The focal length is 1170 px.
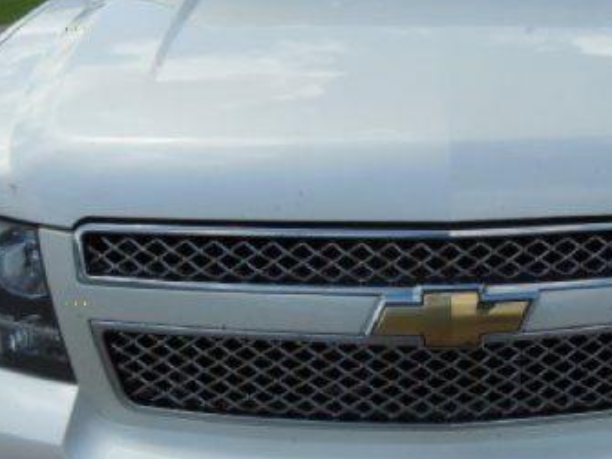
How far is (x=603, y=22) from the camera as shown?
7.80 feet

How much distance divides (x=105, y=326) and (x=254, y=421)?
0.27m

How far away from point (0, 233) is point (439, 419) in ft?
2.46

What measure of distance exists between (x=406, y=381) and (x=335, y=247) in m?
0.24

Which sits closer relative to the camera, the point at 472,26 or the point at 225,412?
the point at 225,412

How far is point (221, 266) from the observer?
176 cm

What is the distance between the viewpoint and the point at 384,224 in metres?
1.70

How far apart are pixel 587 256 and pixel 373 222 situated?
1.08ft

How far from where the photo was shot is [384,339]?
1.73 meters

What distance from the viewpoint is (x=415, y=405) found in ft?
5.87

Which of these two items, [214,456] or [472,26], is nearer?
[214,456]

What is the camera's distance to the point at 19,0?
59.7 feet

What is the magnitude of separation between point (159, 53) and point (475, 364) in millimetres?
879

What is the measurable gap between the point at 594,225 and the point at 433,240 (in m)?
0.24

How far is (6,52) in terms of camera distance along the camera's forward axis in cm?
241

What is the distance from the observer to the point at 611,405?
180 cm

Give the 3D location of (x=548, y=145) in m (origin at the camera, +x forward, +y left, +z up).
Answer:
(1.76, -0.37, 0.13)

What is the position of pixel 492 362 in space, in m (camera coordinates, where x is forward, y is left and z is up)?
(1.77, -0.28, -0.20)

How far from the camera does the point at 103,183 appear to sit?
1.80 meters

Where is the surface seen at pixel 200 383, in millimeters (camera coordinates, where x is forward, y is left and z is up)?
(1833, 160, -235)

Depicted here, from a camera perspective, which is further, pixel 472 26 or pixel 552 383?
pixel 472 26
